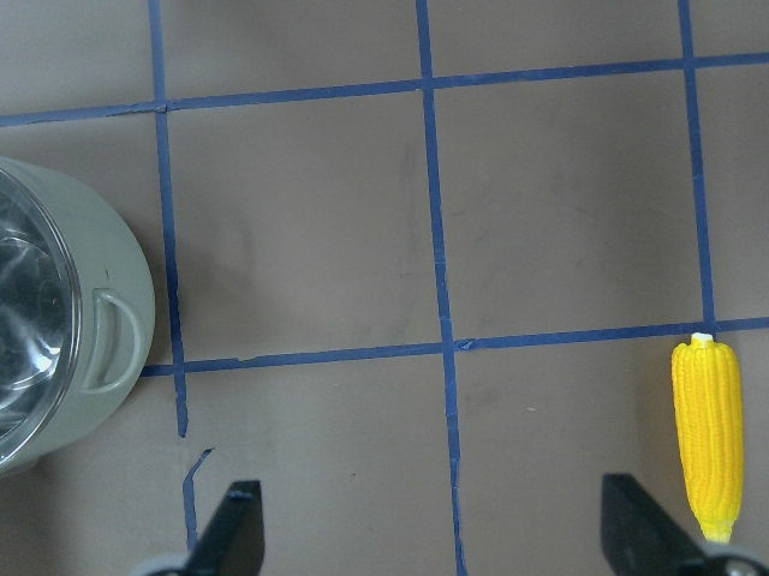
the yellow corn len: 180 mm
the yellow corn observed depth: 462 mm
the lid at (39, 281) → the yellow corn at (705, 366) length: 547 mm
the lid camera distance: 444 mm
